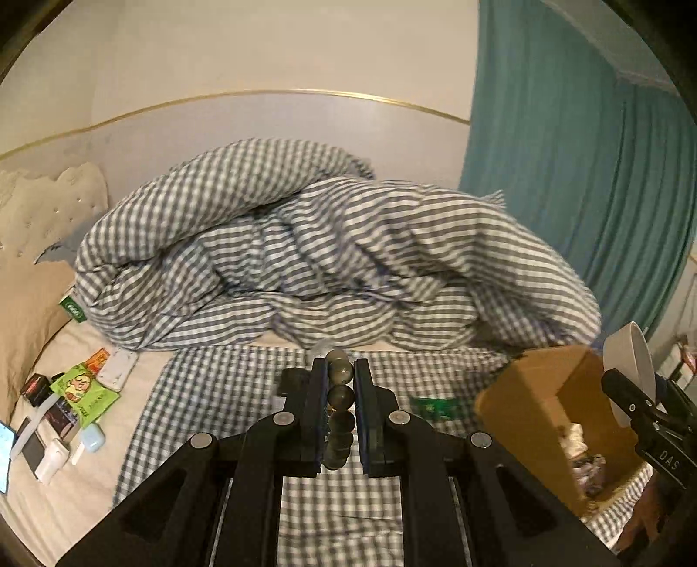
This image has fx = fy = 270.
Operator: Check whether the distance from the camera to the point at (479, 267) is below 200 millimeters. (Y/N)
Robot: N
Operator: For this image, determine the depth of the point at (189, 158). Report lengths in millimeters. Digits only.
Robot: 1038
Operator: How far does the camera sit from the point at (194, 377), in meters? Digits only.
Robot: 0.427
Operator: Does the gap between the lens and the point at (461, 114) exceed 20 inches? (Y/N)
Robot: Y
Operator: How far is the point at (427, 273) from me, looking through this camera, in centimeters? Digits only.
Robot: 49.4
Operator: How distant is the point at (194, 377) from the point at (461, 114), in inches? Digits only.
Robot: 58.5
